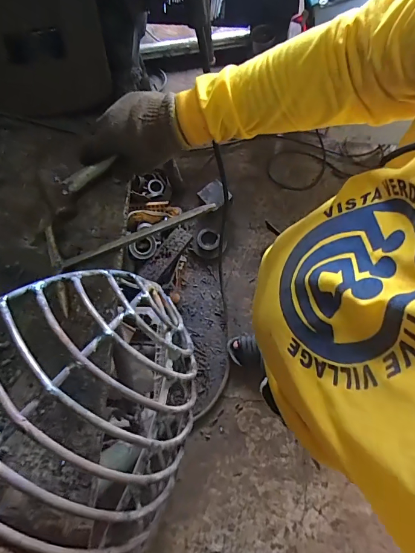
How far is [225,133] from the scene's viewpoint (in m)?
0.387

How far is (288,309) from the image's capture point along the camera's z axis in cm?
31.5

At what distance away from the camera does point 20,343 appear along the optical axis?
232 millimetres

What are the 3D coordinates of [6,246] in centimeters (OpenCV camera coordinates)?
(-26.6, -4.6, 48.3)

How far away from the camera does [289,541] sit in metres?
1.196

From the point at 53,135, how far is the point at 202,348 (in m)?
0.941

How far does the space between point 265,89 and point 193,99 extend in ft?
0.267

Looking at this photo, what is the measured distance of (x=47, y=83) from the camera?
18.73 inches

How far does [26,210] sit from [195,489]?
1.075 m

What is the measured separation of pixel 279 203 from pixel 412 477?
1262mm

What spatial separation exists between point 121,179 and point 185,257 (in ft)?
2.790

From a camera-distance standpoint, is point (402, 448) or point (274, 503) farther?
point (274, 503)

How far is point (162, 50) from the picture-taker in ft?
4.694

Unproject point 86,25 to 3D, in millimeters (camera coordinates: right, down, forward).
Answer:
(-158, -328, 412)

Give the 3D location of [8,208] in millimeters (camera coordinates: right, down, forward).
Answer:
(-273, -98, 489)

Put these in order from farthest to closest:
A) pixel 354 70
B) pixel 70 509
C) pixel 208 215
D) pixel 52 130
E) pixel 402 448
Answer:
pixel 208 215 → pixel 52 130 → pixel 354 70 → pixel 70 509 → pixel 402 448

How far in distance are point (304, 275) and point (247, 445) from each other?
108.0cm

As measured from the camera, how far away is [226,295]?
132.0 centimetres

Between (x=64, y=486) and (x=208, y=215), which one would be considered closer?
(x=64, y=486)

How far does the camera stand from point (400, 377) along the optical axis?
21.2 centimetres

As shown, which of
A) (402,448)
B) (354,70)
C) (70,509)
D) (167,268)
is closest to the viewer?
(402,448)

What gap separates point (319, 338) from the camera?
11.21 inches

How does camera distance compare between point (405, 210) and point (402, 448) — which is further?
point (405, 210)
